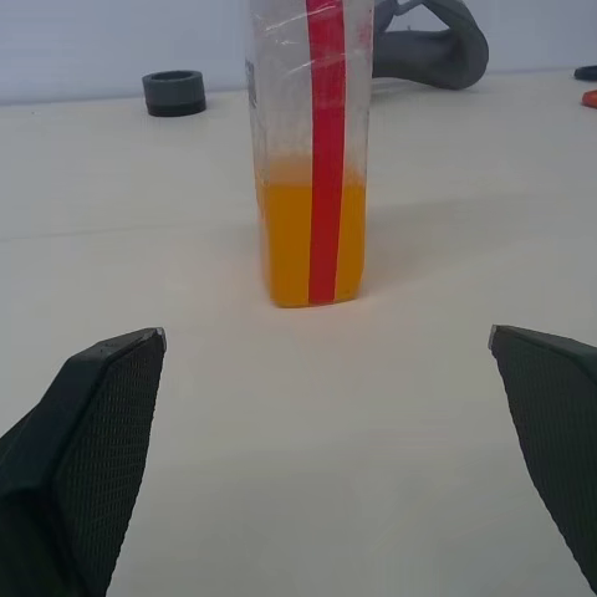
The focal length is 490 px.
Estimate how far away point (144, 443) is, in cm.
9.0
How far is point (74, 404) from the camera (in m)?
0.07
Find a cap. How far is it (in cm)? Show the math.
Position in the image: (174, 92)
Endpoints: (146, 97), (202, 89)
Apparent size = sqrt((202 - 146)^2 + (97 - 89)^2) = 57 px
Real size ≈ 5.8 cm
Depth = focal length * real size / apparent size = 490 * 5.8 / 57 = 49.9 cm
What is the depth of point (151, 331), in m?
0.10
